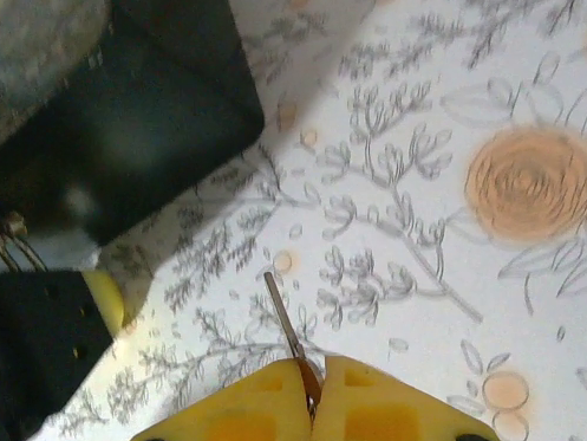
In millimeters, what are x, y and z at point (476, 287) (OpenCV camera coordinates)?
(59, 22, 148)

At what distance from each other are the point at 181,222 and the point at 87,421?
0.367 ft

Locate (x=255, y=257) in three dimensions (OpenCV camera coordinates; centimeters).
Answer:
(-1.6, 1.6, 20.1)

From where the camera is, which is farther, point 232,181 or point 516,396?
point 232,181

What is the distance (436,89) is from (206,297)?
0.434 ft

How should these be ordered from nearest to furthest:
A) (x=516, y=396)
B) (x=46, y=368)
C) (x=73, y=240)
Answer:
(x=516, y=396) → (x=46, y=368) → (x=73, y=240)

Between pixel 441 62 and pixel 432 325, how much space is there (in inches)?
3.86

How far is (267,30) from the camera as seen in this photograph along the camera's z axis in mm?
230

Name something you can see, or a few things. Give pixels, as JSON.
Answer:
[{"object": "thin silvery metal key", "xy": [286, 325]}]

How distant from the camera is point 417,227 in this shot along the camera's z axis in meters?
0.164

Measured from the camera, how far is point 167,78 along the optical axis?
16.3 cm

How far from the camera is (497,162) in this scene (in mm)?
153

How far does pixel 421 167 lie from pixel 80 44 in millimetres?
123

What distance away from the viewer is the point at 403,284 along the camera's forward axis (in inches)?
6.38

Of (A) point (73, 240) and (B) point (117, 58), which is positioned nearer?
(B) point (117, 58)

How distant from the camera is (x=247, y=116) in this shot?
201mm

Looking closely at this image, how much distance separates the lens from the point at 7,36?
7.28 inches

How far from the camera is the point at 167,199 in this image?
0.771ft
